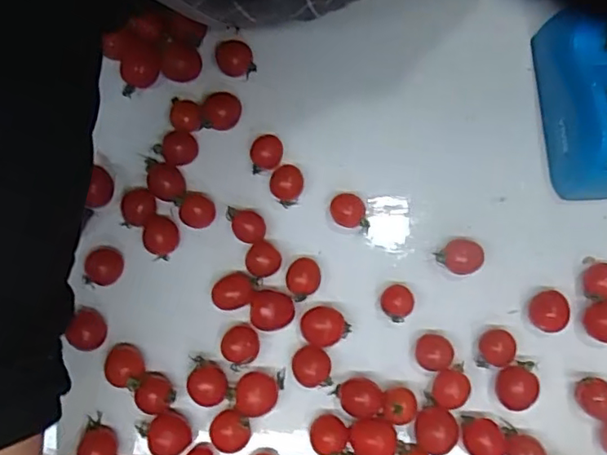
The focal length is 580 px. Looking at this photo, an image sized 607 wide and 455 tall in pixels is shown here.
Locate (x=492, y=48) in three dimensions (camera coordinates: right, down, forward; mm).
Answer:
(159, -151, 492)

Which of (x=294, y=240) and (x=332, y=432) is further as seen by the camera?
(x=294, y=240)

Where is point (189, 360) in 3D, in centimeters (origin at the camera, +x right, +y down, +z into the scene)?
(-8.5, 9.9, 43.4)

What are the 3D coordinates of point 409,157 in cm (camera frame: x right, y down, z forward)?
(8.6, -5.6, 47.2)

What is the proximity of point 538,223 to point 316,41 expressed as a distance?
0.236 m

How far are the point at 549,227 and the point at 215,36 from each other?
314 mm

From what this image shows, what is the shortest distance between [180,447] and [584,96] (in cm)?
38.3

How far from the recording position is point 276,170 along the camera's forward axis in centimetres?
45.4

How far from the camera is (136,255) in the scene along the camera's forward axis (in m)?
0.454

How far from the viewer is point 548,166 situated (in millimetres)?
475

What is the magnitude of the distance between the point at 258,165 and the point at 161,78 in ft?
0.370

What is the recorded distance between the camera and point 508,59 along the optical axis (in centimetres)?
49.0

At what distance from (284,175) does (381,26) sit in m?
0.161

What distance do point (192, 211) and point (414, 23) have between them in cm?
24.8

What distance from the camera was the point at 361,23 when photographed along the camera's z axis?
496 millimetres

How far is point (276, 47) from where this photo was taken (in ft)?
1.613

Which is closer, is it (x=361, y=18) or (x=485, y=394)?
(x=485, y=394)

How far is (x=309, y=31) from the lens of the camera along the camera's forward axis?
0.495 metres

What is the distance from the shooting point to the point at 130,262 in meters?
0.452

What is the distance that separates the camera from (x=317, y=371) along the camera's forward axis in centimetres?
42.3

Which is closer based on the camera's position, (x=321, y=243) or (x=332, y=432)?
(x=332, y=432)
